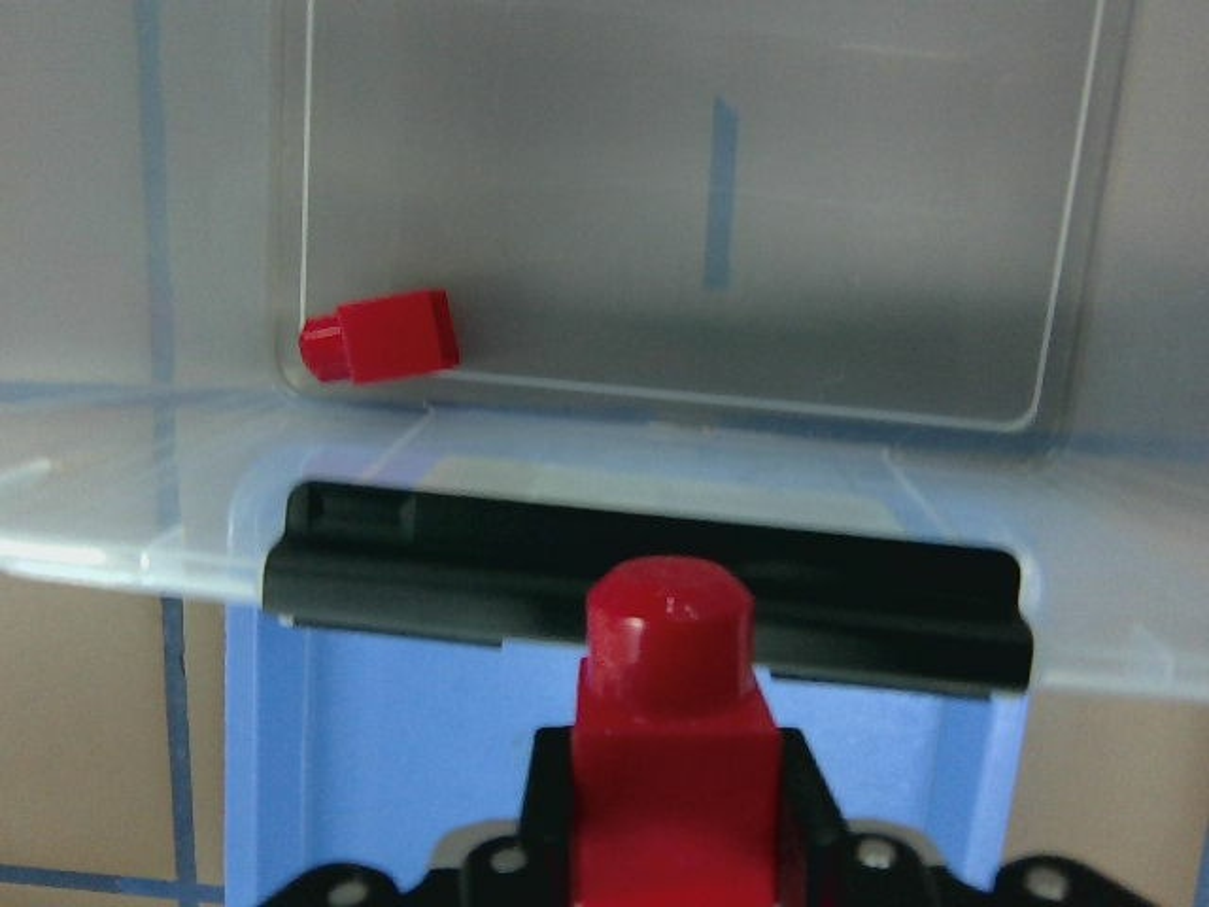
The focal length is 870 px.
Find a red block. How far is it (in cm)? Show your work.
Location: (388, 339)
Edges: (300, 353), (453, 327)
Size in the image = √((453 - 300)² + (353 - 327)²) = 155 px
True size ≈ 6.1 cm
Distance from the camera = focal length × true size / size in the image = 870 × 6.1 / 155 = 34.2 cm
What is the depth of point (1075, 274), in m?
0.352
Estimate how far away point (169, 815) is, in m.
0.419
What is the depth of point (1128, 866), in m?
0.394
